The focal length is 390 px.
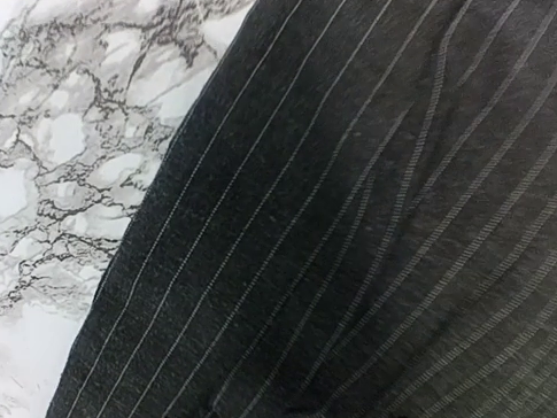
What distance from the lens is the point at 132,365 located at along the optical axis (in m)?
0.142

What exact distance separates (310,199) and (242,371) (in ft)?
0.221

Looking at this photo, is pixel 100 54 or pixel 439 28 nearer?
pixel 439 28

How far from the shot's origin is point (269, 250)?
131mm

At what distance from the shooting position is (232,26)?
13.3 centimetres

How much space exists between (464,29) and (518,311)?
0.339 feet

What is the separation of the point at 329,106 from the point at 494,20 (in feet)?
0.241

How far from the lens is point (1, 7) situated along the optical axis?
0.151 m

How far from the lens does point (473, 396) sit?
119 mm

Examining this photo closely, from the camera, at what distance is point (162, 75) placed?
0.138 meters

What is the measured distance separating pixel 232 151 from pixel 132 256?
0.056 metres

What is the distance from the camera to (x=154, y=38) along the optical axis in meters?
0.138

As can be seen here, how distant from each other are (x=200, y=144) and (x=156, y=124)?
2.0 cm

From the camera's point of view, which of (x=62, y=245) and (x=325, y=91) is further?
(x=62, y=245)

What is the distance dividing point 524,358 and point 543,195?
0.060 metres

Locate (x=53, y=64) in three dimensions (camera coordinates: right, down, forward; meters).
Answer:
(-0.100, -0.066, 0.146)

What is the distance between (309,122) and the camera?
129 millimetres

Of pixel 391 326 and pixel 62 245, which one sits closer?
pixel 391 326

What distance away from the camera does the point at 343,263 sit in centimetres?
12.8

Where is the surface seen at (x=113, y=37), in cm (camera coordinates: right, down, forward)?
(-6.8, -7.2, 14.1)

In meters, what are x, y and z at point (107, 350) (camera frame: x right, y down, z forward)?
(-0.072, 0.059, 0.144)
